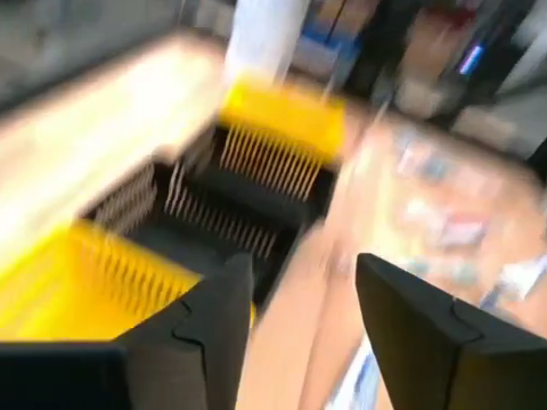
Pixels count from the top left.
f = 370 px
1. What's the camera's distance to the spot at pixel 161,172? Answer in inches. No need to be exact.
14 in.
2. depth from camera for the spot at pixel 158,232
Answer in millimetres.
338 mm.
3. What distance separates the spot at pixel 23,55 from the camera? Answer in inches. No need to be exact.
75 in.
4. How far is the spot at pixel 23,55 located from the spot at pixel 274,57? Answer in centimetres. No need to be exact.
194 cm.
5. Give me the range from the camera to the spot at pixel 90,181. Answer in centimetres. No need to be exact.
36 cm.
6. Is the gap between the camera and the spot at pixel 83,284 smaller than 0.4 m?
Yes.
